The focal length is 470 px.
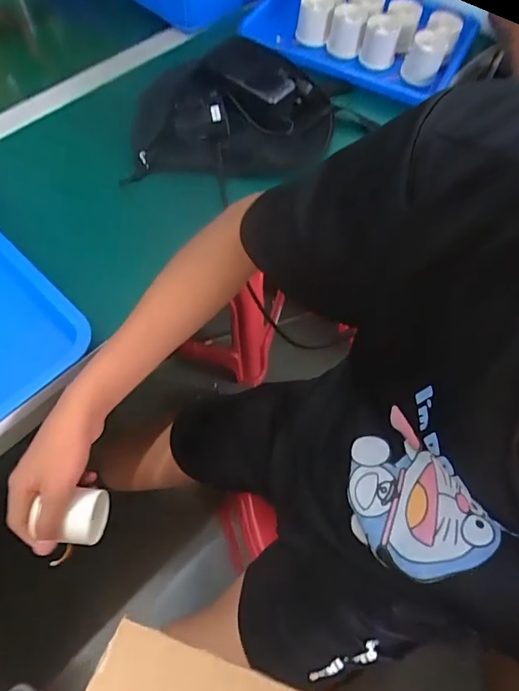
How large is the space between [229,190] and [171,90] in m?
0.153

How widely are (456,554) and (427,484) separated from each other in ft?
0.227

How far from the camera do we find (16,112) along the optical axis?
2.153 feet

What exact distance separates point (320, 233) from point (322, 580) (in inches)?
16.10

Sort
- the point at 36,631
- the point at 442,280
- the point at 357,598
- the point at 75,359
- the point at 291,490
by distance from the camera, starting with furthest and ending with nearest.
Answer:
the point at 36,631 > the point at 291,490 > the point at 357,598 > the point at 75,359 > the point at 442,280

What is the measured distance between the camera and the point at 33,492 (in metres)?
0.441

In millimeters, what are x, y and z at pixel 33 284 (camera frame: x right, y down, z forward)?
(-248, -67, 513)

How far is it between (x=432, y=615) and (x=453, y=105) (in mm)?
481

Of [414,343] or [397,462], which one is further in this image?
[397,462]

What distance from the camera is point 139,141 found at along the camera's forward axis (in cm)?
72.5

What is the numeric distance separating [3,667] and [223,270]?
3.687 feet

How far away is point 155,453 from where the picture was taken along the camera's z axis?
686 millimetres

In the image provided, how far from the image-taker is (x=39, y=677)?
106.7 centimetres

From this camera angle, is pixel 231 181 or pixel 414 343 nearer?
pixel 414 343

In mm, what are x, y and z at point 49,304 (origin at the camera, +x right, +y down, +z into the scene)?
(-226, -44, 502)

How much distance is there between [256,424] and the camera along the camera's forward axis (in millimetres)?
640

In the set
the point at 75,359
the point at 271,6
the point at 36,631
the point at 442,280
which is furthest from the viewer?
the point at 36,631

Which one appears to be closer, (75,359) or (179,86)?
(75,359)

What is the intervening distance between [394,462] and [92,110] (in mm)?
634

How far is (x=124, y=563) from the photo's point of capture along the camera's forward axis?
4.028 feet

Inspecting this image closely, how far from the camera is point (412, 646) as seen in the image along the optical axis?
55.7 centimetres

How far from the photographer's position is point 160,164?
2.039 ft

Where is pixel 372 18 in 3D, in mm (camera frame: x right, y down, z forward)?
(168, -484, 690)
